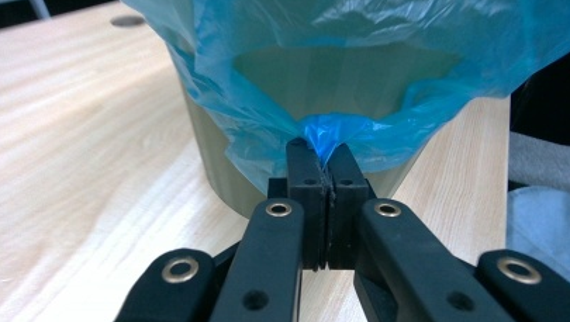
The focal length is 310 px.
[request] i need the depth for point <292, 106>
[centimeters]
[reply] The camera is 11.8 cm from point <292, 106>.
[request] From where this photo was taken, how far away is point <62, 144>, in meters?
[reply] Approximately 0.251 m.
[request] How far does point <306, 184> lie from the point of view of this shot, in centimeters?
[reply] 8.3 cm, roughly.
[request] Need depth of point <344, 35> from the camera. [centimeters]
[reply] Maybe 10.2 cm.
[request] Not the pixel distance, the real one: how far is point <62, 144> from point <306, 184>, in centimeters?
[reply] I get 25.3 cm.
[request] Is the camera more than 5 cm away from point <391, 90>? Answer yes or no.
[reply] Yes.
